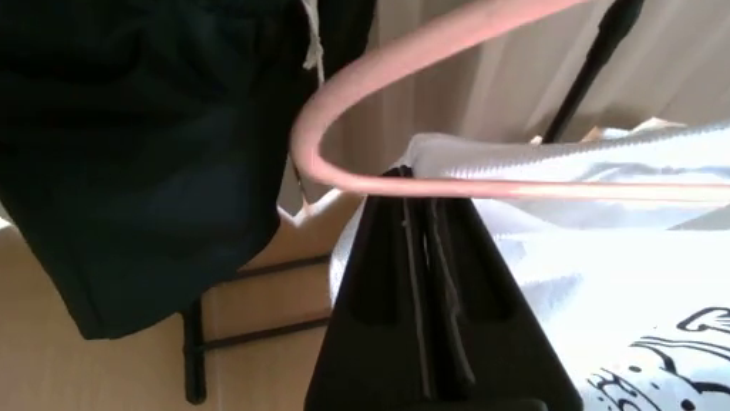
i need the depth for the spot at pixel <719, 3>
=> 936 millimetres
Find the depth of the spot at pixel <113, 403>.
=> 1090 millimetres
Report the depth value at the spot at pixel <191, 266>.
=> 482 millimetres
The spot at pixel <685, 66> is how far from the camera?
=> 1111 millimetres
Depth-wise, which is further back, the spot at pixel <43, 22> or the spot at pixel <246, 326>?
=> the spot at pixel <246, 326>
